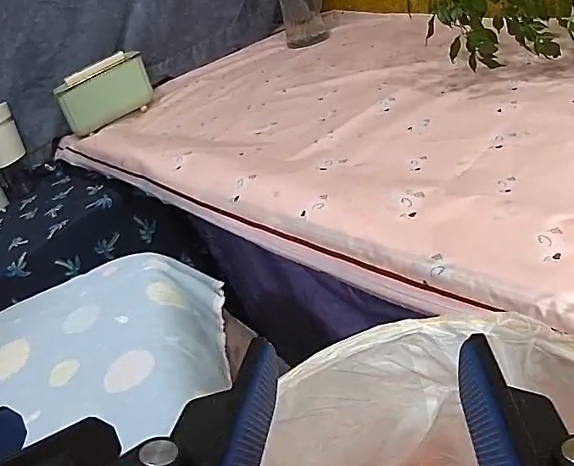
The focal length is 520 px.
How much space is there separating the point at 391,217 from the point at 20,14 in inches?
38.28

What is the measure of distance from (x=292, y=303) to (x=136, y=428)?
537mm

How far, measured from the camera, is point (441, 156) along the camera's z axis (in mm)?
490

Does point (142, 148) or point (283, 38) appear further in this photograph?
point (283, 38)

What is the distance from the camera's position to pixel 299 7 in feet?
3.53

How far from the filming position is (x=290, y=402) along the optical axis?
1.092 feet

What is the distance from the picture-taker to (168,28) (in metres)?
1.16

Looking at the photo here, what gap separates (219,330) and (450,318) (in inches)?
10.61

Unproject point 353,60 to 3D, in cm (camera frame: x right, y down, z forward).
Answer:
(11.2, -30.5, 89.1)

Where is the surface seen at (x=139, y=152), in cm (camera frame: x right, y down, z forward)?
(-22.0, -11.7, 75.0)

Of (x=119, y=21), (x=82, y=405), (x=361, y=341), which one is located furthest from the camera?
(x=119, y=21)

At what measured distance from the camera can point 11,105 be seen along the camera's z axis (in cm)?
102.2

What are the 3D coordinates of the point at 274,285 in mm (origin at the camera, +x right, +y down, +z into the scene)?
(-22, 88, 889)

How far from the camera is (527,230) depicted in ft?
1.15

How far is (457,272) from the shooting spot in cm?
33.7

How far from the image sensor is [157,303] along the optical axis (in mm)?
496

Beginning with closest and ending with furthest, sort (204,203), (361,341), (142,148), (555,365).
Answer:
(555,365), (361,341), (204,203), (142,148)

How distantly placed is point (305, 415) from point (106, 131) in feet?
2.59

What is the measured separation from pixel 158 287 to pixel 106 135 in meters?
0.51

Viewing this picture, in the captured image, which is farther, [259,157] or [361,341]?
[259,157]

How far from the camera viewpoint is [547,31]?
0.56 meters

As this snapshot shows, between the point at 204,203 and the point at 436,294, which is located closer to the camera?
the point at 436,294

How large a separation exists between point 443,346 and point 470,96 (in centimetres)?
37.3
